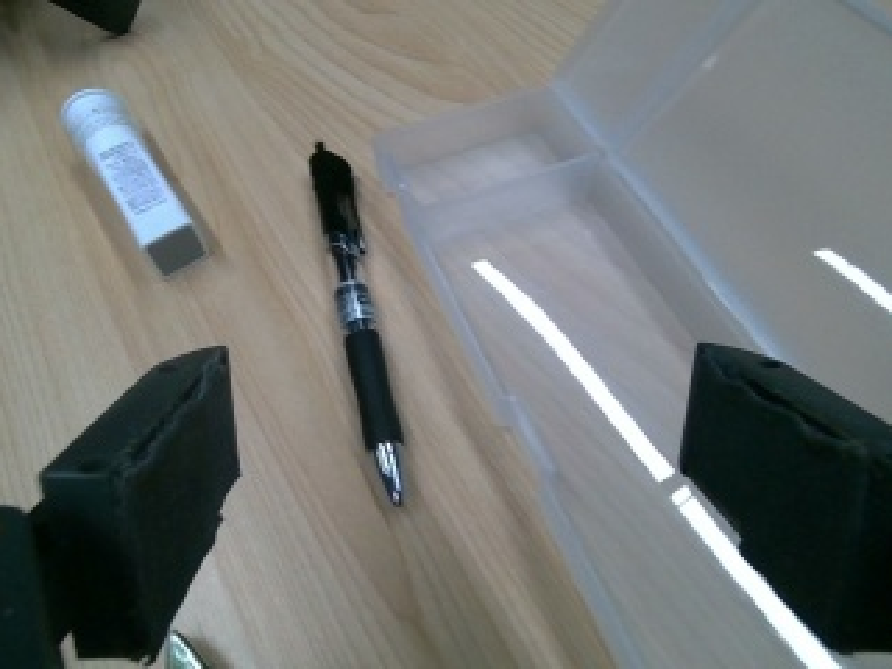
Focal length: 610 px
Determine whether the eraser at pixel (132,182) is narrower than 1.6 inches. Answer yes or no.
Answer: yes
In three-dimensional space, how far apart are the eraser at pixel (132,182) and the case at pixel (712,235)? Roughly is fine.
Answer: 8 inches
Estimate the camera's range to the pen at pixel (355,313). Roughly is fine.
Answer: 8 inches
